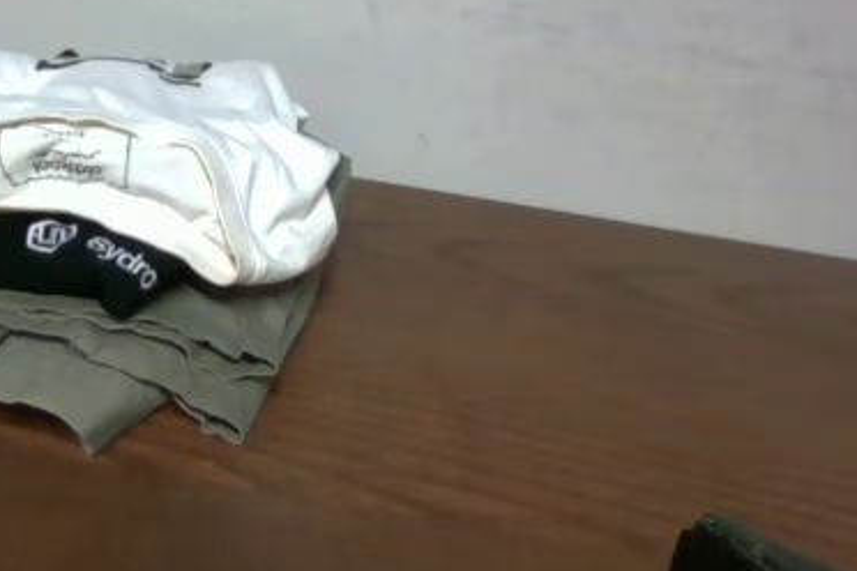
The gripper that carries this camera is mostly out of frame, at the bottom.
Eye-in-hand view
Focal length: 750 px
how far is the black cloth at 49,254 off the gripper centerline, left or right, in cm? left: 12.4
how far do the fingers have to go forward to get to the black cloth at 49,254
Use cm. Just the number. 23.4
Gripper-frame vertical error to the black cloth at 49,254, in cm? down: 5.9
